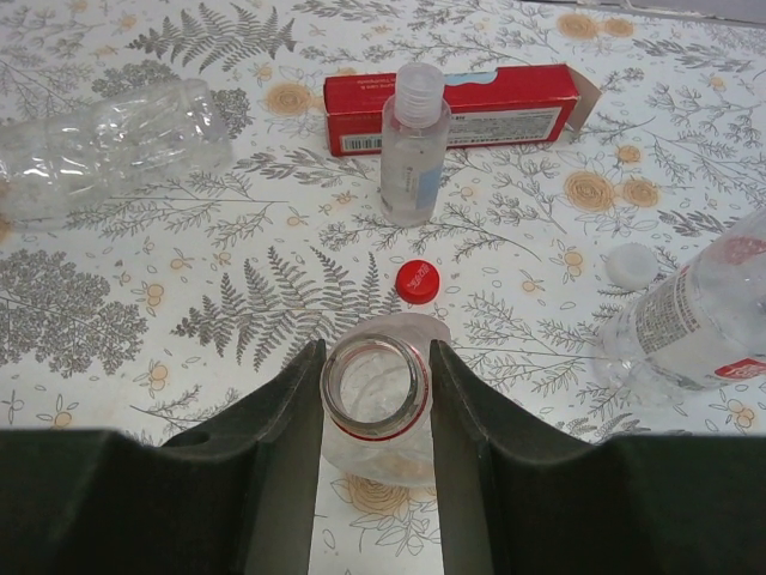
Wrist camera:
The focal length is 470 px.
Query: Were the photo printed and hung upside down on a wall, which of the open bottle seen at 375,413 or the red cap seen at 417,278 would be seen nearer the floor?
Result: The red cap
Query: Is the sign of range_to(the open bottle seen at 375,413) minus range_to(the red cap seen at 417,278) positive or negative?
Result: Negative
